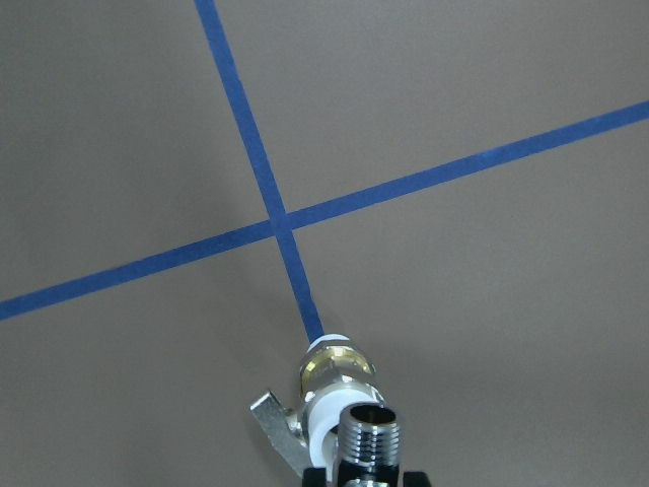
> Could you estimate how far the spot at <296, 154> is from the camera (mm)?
About 265 millimetres
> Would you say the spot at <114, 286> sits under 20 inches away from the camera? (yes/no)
Yes
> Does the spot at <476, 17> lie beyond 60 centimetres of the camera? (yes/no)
No
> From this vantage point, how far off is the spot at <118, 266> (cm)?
About 26.7 centimetres
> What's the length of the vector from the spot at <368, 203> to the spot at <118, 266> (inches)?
About 5.8 inches
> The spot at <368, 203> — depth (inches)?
About 10.6 inches
